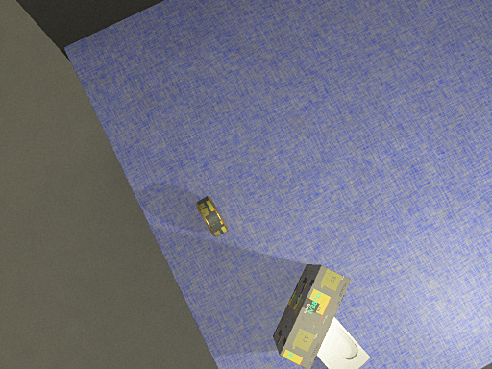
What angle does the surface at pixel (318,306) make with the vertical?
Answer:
~90 degrees
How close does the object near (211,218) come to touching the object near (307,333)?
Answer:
~7.2 inches
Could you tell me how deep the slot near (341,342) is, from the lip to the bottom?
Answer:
~0.5 inches
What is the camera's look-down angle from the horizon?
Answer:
~81 degrees
